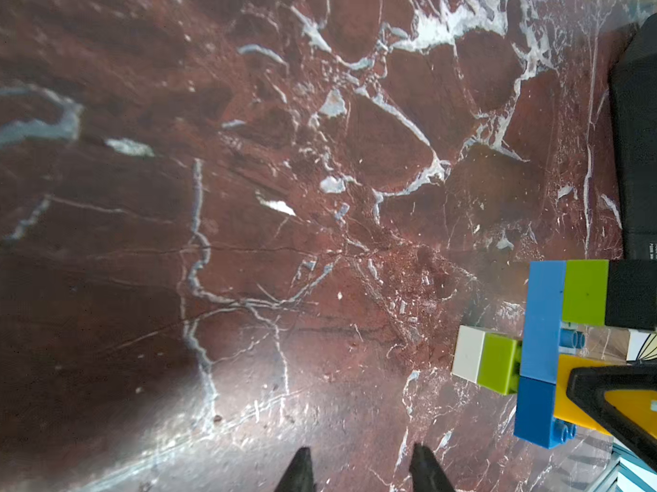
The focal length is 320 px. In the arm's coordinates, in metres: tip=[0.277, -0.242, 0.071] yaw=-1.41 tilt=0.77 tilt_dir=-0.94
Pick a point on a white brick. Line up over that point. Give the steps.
White brick: pixel (467, 359)
Where the gripper would land: (278, 391)
Error right in the image ≈ 0.124 m
Error up in the image ≈ -0.015 m, ignoring height (the point only appears above the landing spot because of the viewpoint)
Image right, in the arm's axes = (cos(yaw), sin(yaw)) = (cos(-1.41), sin(-1.41)) = (0.160, -0.987)
Image up, in the arm's axes = (-sin(yaw), cos(yaw)) = (0.987, 0.160)
Move = error right * image right + error up * image up = 0.124 * (0.160, -0.987) + (-0.015) * (0.987, 0.160) = (0.005, -0.125) m
Goal = tip + move = (0.277, -0.242) + (0.005, -0.125) = (0.282, -0.367) m
Distance to move = sqrt(0.005^2 + (-0.125)^2) = 0.125 m
Lined up before moving (within 0.02 m)? 0.125 >= 0.02, so no
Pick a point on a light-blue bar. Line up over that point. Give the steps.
Light-blue bar: pixel (541, 318)
Where the gripper would land: (278, 391)
Error right in the image ≈ 0.137 m
Error up in the image ≈ 0.016 m
Image right, in the arm's axes = (cos(yaw), sin(yaw)) = (cos(-1.41), sin(-1.41)) = (0.160, -0.987)
Image up, in the arm's axes = (-sin(yaw), cos(yaw)) = (0.987, 0.160)
Move = error right * image right + error up * image up = 0.137 * (0.160, -0.987) + 0.016 * (0.987, 0.160) = (0.038, -0.133) m
Goal = tip + move = (0.277, -0.242) + (0.038, -0.133) = (0.315, -0.375) m
Distance to move = sqrt(0.038^2 + (-0.133)^2) = 0.138 m
Lined up before moving (within 0.02 m)? 0.138 >= 0.02, so no
